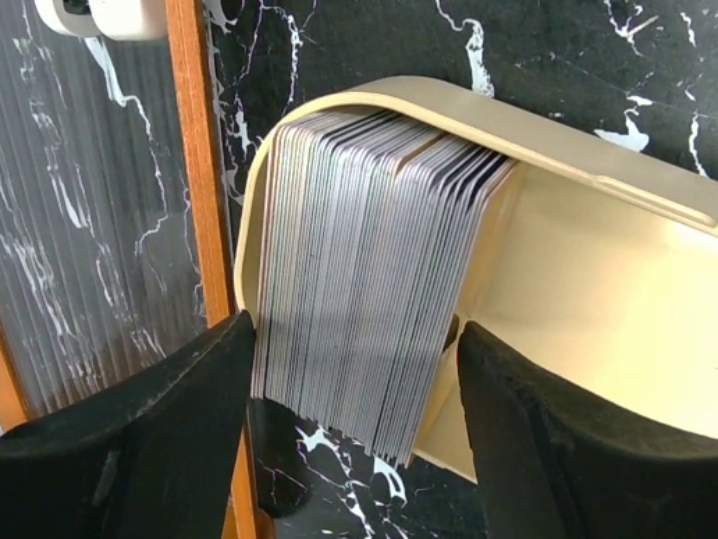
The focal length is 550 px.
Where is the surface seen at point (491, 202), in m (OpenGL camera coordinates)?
(0.028, 0.014, -0.115)

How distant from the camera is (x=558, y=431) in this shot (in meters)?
0.07

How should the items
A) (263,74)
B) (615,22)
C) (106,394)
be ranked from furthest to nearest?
1. (263,74)
2. (615,22)
3. (106,394)

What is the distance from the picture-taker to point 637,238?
6.00 inches

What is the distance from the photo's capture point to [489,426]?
4.33 inches

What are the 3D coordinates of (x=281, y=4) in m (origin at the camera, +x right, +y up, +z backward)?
(-0.024, 0.084, -0.170)

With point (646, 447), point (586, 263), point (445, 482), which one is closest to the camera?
point (646, 447)

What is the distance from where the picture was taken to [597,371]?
0.578 ft

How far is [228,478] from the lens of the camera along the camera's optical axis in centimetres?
12.1

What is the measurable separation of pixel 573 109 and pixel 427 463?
155 millimetres

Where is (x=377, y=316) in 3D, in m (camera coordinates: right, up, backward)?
(0.004, -0.011, -0.131)

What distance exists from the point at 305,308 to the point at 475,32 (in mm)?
90

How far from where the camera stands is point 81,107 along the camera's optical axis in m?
0.22

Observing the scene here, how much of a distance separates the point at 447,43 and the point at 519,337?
0.10 metres

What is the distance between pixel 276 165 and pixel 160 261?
14.4cm

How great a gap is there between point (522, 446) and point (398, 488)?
17.5 centimetres

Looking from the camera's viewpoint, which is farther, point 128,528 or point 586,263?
point 586,263

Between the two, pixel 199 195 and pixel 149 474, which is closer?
pixel 149 474

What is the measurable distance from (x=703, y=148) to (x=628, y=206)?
0.02m

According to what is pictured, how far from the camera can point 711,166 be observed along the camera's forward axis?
141 mm

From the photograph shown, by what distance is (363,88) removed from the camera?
5.20 inches

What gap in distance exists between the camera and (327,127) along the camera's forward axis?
4.81 inches

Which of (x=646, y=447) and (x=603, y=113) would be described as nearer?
(x=646, y=447)
